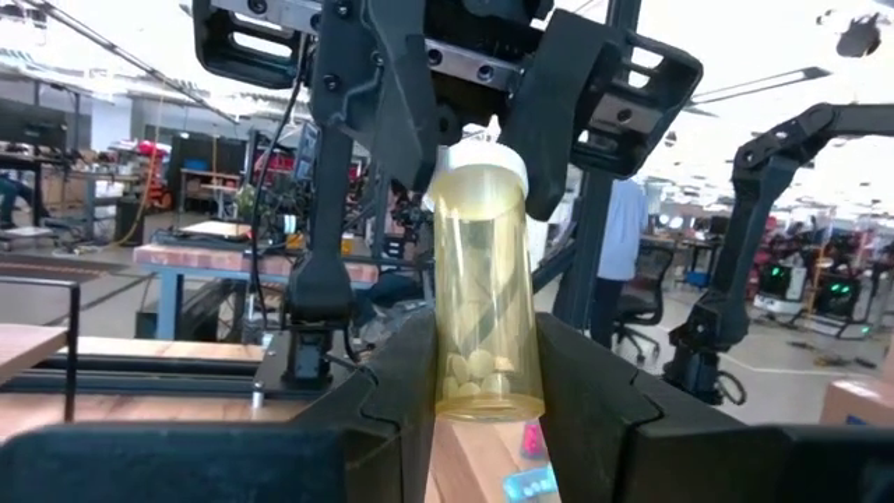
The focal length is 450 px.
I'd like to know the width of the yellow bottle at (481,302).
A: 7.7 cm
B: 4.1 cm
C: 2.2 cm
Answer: C
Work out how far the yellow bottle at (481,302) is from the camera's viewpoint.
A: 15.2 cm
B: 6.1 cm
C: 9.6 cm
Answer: C
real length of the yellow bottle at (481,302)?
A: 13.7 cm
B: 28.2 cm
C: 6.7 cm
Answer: C
